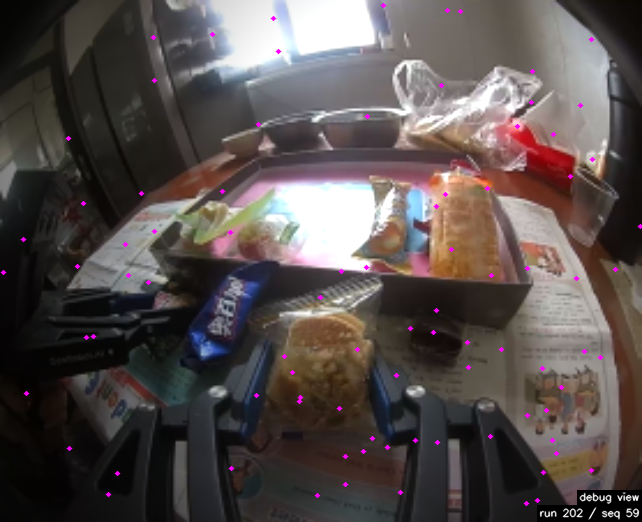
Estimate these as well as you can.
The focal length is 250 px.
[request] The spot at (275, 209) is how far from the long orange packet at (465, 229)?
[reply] ~19.4 cm
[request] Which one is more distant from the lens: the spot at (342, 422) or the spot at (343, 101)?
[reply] The spot at (343, 101)
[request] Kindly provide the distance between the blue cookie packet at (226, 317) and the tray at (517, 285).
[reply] ~14.9 cm
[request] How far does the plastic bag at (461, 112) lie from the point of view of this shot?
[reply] ~22.6 cm
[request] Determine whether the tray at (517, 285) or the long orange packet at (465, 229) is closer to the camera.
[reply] The tray
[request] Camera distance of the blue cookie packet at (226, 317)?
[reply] ~11.4 cm
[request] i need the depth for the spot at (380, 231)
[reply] ~15.5 cm
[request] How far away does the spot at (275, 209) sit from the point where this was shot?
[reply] ~25.7 cm
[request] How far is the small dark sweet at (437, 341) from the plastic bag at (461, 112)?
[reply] ~30.5 cm
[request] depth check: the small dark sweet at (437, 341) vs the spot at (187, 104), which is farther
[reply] The spot at (187, 104)
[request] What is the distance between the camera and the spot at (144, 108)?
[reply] ~65.7 cm
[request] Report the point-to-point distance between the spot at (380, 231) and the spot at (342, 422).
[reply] ~11.6 cm
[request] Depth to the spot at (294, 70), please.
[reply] ~96.6 cm
